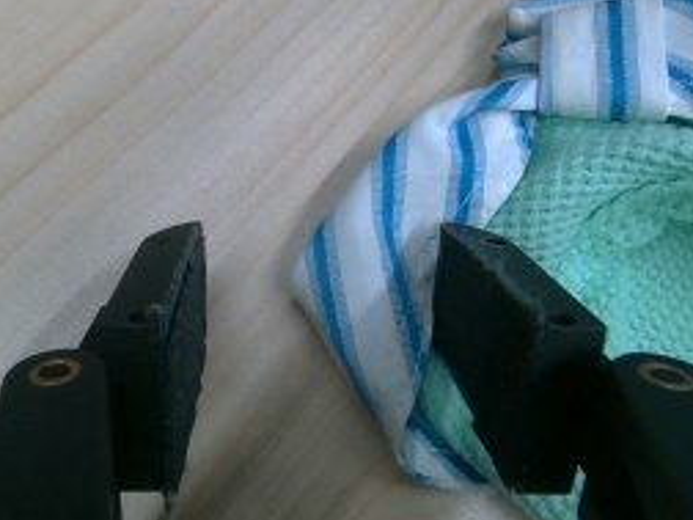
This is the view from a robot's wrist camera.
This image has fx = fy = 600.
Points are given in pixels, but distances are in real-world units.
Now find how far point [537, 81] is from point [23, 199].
That's roughly 0.106 m.
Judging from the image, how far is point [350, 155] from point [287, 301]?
About 0.034 m, straight-line.
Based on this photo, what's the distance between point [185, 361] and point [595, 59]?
roughly 0.095 m
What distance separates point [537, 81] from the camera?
Point [537, 81] sits about 0.122 m away.
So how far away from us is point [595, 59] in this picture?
About 0.118 m from the camera.
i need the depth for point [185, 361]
That's 0.080 m.
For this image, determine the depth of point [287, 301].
About 0.116 m.
